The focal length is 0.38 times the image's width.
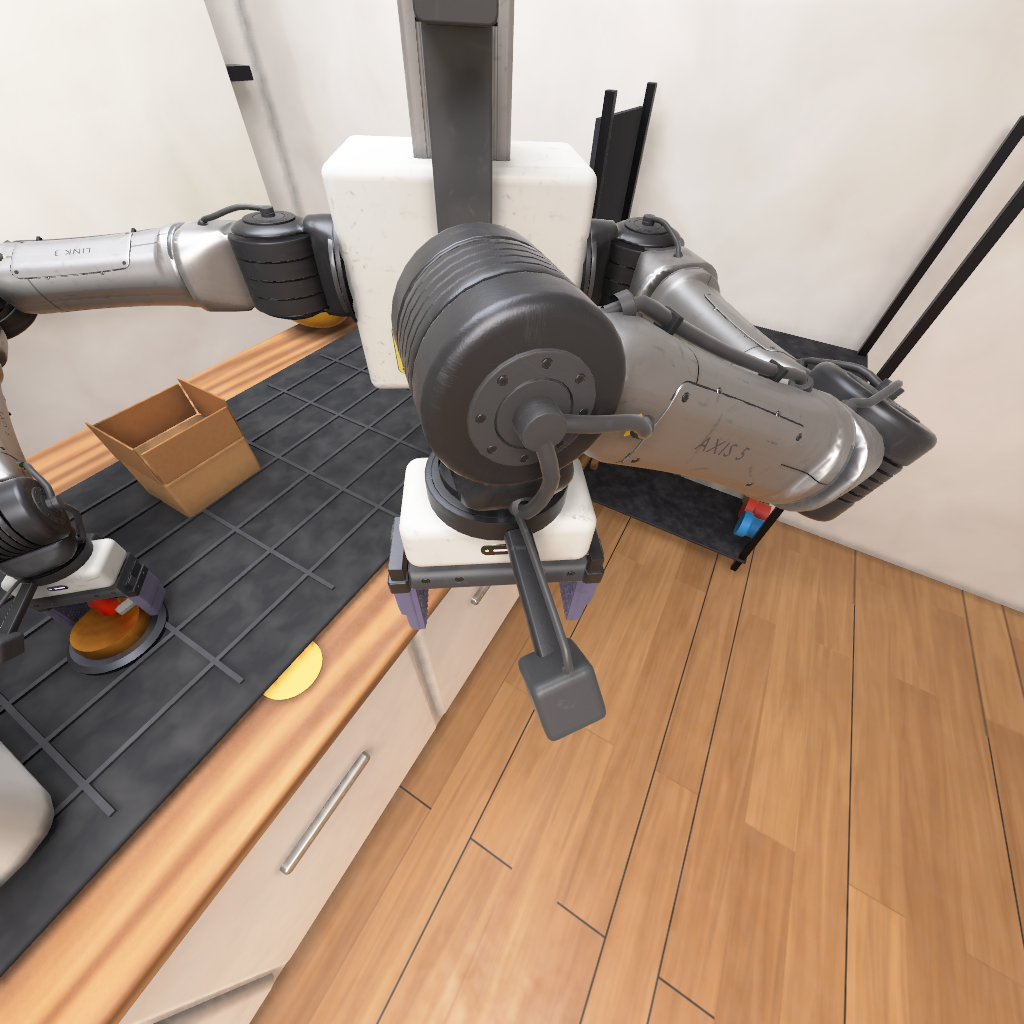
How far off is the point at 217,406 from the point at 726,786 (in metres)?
1.576

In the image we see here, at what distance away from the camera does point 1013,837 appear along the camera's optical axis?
1.184 meters

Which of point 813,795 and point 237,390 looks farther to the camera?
point 813,795

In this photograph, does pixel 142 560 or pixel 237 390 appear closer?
pixel 142 560

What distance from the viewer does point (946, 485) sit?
4.937 feet

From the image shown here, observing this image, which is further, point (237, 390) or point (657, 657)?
point (657, 657)

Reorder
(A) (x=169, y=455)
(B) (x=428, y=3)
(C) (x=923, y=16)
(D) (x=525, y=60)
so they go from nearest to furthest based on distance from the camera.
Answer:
(B) (x=428, y=3), (A) (x=169, y=455), (C) (x=923, y=16), (D) (x=525, y=60)

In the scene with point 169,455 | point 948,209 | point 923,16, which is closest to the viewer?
point 169,455

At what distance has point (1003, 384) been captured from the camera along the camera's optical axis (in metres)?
1.259

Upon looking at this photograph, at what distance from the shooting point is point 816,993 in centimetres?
97.7

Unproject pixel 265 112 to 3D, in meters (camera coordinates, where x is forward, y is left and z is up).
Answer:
(1.842, 1.073, 1.739)

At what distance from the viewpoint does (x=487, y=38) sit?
35.8 centimetres

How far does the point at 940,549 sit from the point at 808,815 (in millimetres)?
1193

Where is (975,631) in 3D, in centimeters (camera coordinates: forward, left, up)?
(159.9, -175.2, -45.2)

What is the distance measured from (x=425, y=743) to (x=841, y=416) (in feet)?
4.211

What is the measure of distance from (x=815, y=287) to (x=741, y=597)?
109.3 cm

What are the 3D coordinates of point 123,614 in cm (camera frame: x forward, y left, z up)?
(54.7, 50.2, -13.2)

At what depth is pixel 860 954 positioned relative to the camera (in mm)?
1022

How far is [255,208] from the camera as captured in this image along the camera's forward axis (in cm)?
49.8

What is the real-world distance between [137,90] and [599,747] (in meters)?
2.574

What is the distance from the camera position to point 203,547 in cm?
65.5

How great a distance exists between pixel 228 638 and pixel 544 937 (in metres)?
1.076

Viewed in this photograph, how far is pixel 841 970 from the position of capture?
100.3cm
